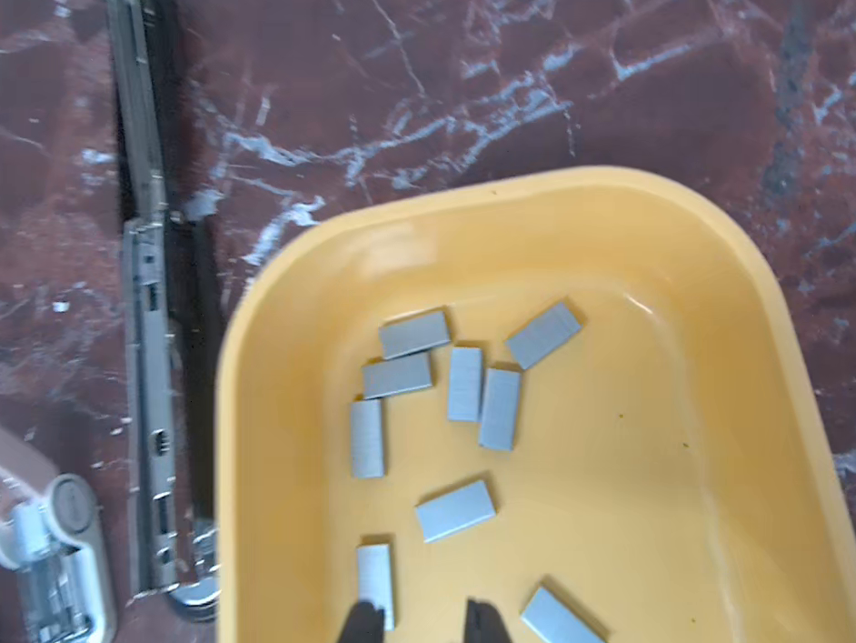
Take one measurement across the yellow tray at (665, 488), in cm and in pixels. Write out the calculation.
True size ~ 16.5 cm
Edge pixels: (219, 494), (841, 494)
Apparent size = 841 - 219 = 622 px
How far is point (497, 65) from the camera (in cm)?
27.7
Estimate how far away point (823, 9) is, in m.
0.254
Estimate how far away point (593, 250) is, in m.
0.226
